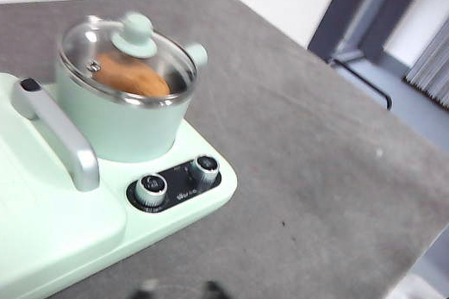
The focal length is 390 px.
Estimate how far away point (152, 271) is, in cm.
43.7
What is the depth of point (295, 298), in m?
0.470
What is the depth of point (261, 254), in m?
0.499
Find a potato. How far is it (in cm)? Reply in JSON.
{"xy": [132, 77], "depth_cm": 43.4}
